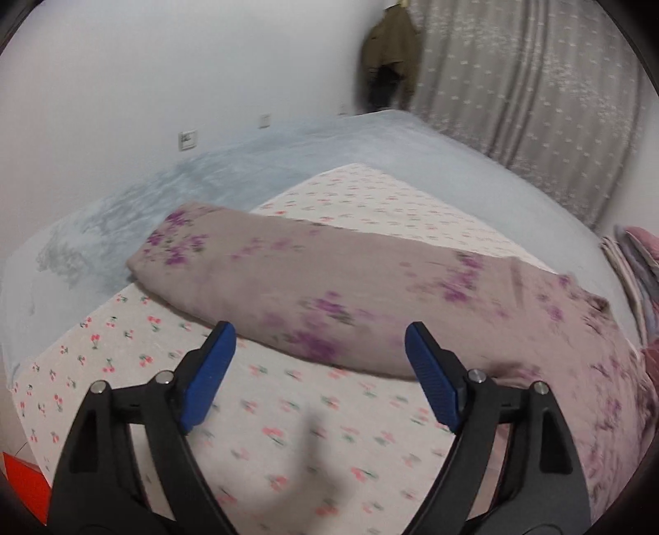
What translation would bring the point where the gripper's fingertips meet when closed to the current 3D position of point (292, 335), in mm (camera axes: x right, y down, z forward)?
(-24, 24, 84)

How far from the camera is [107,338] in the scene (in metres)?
0.19

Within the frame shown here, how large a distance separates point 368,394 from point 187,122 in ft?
3.85

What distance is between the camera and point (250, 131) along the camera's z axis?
117.5cm

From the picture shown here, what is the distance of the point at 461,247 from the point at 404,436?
0.31m

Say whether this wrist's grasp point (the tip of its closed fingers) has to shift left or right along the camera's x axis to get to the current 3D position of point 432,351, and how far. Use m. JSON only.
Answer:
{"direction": "right", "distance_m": 0.043}

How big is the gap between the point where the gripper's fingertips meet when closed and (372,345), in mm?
96

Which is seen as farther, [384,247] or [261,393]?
[384,247]

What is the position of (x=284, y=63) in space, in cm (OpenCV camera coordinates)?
(-19.9, -111.8, 107.0)

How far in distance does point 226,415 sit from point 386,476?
136mm

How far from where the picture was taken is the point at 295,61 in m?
1.11

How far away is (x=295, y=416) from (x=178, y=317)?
0.15 m

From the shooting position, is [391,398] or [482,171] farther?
[482,171]

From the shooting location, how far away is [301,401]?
0.618 feet

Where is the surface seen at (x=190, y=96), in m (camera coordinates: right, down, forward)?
(-0.555, -0.729, 0.807)

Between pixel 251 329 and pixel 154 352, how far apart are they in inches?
4.09

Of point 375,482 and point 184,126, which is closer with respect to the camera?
point 375,482

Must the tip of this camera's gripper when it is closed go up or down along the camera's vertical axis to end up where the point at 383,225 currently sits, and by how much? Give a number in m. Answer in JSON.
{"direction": "up", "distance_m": 0.098}

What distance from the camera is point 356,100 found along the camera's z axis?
5.760 feet

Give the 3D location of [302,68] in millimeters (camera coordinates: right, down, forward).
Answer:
(-109, -1180, 1180)

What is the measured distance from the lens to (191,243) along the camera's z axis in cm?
27.1

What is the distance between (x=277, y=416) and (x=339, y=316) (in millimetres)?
102

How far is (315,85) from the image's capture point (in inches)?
52.81

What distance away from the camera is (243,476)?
0.444 ft

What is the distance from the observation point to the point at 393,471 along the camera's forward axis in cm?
14.3

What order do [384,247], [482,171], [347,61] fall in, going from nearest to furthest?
1. [384,247]
2. [482,171]
3. [347,61]

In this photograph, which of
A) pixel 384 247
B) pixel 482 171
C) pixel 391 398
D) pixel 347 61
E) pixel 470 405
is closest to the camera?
pixel 470 405
